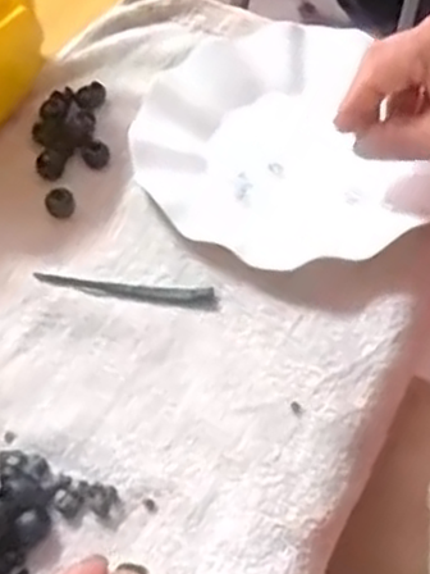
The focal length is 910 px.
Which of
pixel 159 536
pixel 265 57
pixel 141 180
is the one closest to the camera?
pixel 159 536

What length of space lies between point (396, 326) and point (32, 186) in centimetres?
21.8

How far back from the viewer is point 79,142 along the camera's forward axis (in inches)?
20.97

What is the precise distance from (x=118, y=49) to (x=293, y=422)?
284 mm

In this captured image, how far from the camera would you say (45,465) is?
421 millimetres

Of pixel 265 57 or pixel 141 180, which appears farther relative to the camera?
pixel 265 57

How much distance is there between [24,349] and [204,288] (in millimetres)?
91

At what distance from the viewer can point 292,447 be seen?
421mm

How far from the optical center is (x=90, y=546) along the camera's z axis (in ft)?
1.326

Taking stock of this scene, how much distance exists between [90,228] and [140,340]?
8.2 centimetres

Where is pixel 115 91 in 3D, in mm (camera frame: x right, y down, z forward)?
(-61, -122, 570)

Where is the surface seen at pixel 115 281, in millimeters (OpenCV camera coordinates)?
(-51, -4, 487)

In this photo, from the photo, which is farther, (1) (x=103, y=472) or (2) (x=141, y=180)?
(2) (x=141, y=180)

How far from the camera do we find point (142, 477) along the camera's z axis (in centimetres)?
41.8

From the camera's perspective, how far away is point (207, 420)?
0.430 metres

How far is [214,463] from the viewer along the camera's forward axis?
0.417m

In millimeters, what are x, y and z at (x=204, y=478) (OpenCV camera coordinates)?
(-4, 83, 414)

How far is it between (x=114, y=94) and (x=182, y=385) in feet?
0.699

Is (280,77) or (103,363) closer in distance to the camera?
(103,363)

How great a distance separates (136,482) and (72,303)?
0.338ft

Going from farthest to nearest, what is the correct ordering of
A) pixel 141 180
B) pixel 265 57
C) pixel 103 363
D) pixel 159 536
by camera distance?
pixel 265 57 > pixel 141 180 > pixel 103 363 > pixel 159 536

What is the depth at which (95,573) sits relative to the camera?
331mm

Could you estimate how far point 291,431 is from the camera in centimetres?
42.5
